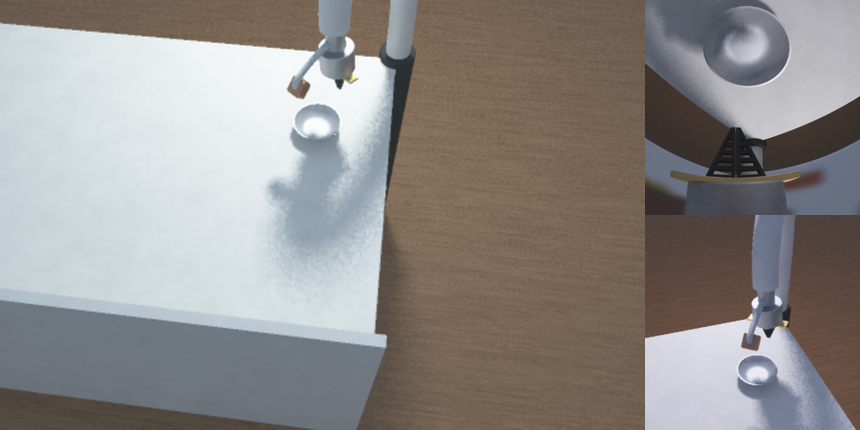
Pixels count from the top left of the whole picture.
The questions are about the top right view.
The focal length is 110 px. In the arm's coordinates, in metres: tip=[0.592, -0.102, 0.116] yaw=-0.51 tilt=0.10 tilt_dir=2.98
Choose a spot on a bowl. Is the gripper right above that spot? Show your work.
Bowl: at (747, 46)
Going straight down, the gripper lands at: (741, 78)
Offset right in the picture ≈ 0.005 m
Offset up in the picture ≈ 0.057 m
Picture right, in the arm's axes = (cos(yaw), sin(yaw)) = (cos(-0.51), sin(-0.51)) = (0.873, -0.488)
Picture up, in the arm's axes = (-sin(yaw), cos(yaw)) = (0.488, 0.873)
Move = offset right * picture right + offset up * picture up = 0.005 * (0.873, -0.488) + 0.057 * (0.488, 0.873) = (0.032, 0.047) m
Target = tip + move = (0.592, -0.102) + (0.032, 0.047) = (0.624, -0.055) m
Distance to move = sqrt(0.032^2 + 0.047^2) = 0.057 m
Lined up (within 0.02 m)? 0.057 >= 0.02, so no
